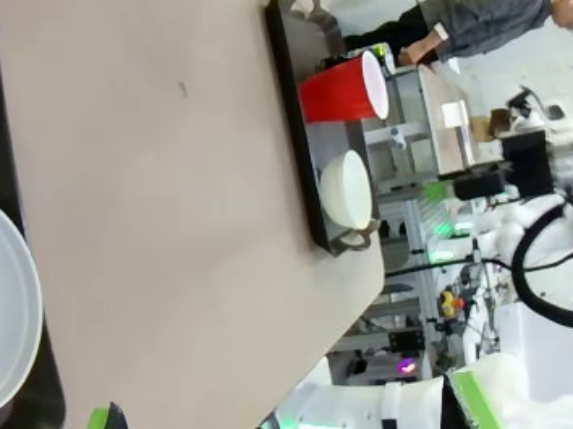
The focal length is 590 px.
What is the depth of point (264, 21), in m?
0.818
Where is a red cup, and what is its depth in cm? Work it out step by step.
Pixel: (350, 91)
Edges: (340, 63), (346, 121)
Span in pixels = sqrt((346 - 340)^2 + (121 - 63)^2) = 58 px
Real span ≈ 8.3 cm
Distance = focal length * real span / span in pixels = 590 * 8.3 / 58 = 84.4 cm
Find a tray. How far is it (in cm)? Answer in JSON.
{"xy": [303, 31], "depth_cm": 87.8}
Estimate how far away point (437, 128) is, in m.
2.130
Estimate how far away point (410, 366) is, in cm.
266.1
